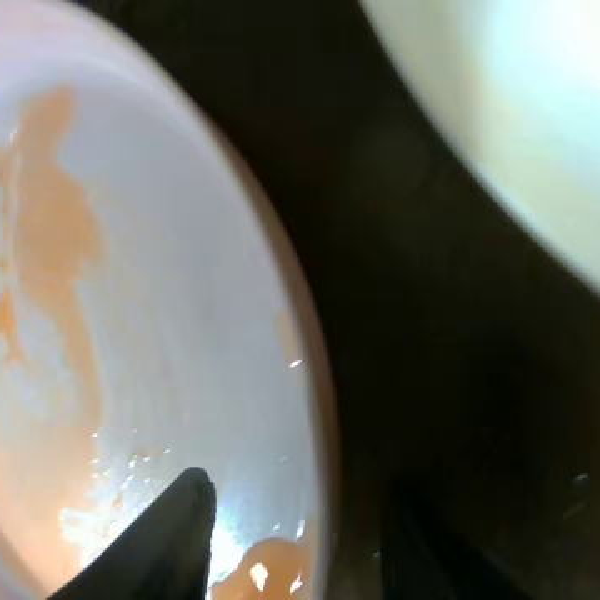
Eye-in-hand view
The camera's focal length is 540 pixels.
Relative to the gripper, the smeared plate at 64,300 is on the left.
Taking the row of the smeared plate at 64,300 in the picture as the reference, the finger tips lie below it.
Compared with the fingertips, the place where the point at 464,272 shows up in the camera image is higher.
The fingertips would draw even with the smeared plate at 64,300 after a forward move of 5 cm.
